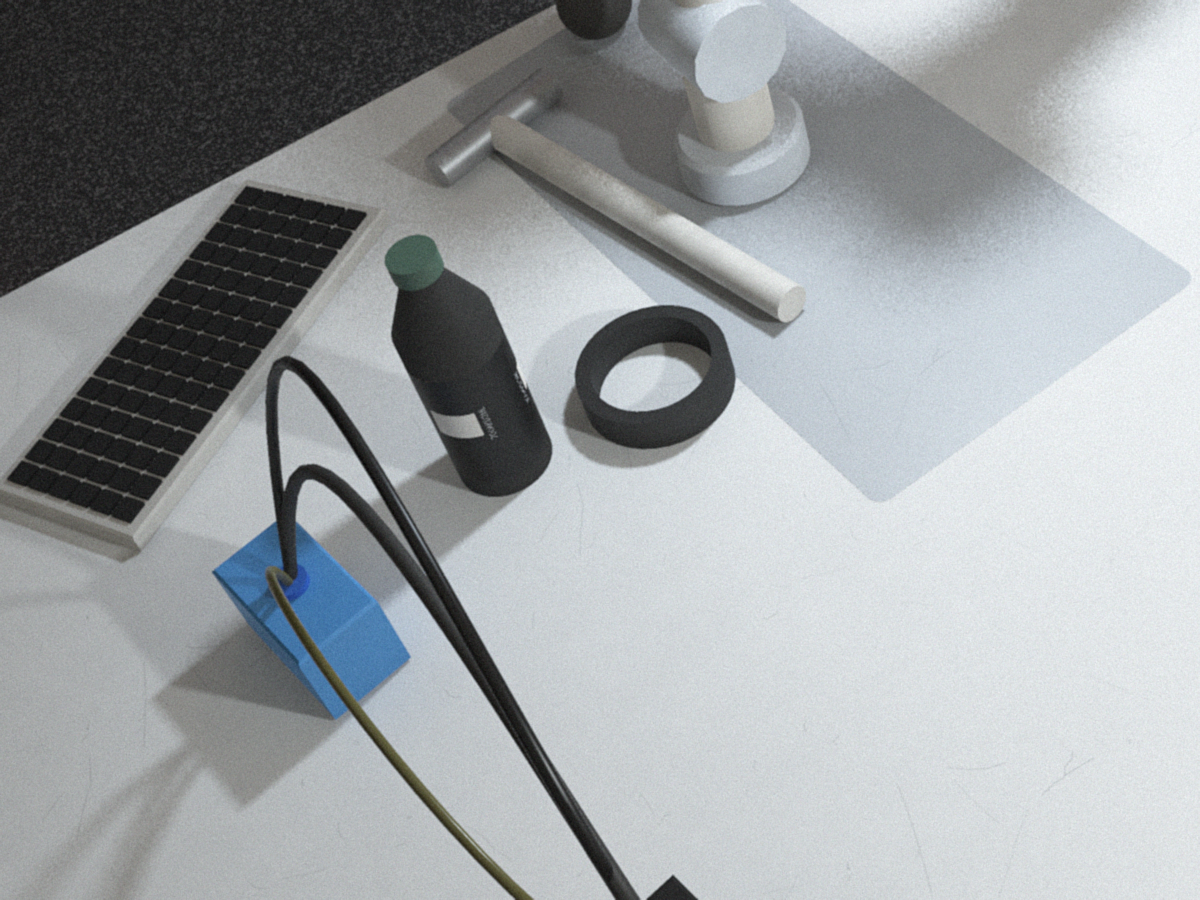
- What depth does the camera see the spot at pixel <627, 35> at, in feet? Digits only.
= 4.6
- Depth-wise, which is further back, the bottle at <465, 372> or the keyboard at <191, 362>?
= keyboard
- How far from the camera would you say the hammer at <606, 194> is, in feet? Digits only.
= 4.1
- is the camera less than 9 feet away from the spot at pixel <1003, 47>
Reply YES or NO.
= YES
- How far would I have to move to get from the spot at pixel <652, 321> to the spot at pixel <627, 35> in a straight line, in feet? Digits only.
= 1.0
